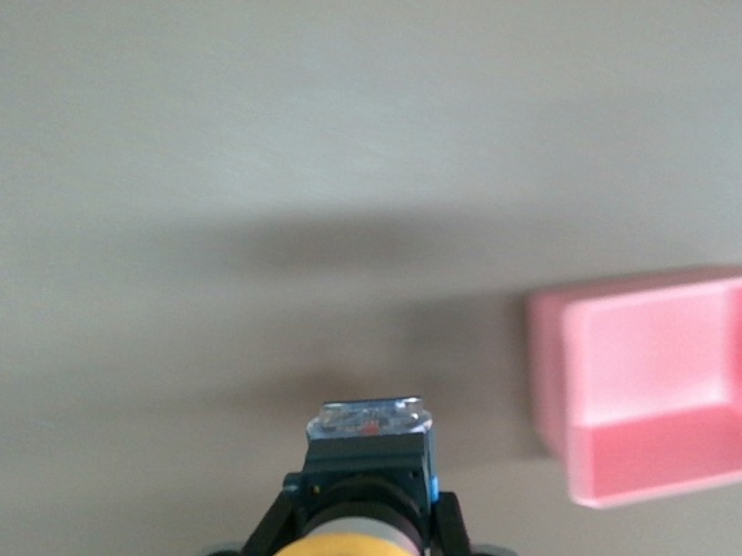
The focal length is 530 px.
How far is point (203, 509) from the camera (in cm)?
31.7
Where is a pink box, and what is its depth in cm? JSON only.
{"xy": [684, 381], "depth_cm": 34.4}
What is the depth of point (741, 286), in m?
0.32
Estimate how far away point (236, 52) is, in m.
0.26
